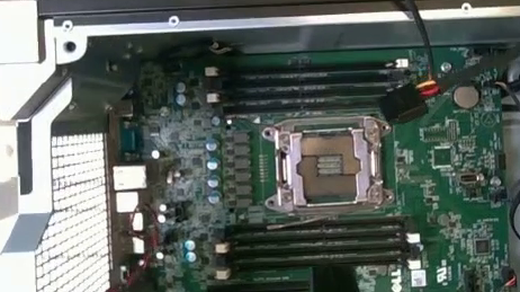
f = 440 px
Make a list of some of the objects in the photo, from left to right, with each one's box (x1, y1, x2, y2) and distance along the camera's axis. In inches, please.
- black RAM slot: [223, 72, 409, 91], 14.1 in
- black RAM slot: [224, 99, 377, 116], 14.1 in
- black RAM slot: [225, 215, 406, 238], 14.0 in
- black RAM slot: [227, 62, 409, 79], 14.1 in
- black RAM slot: [230, 238, 405, 260], 13.9 in
- black RAM slot: [230, 227, 404, 246], 14.0 in
- black RAM slot: [232, 250, 406, 272], 14.0 in
- black plastic part: [379, 83, 428, 123], 8.8 in

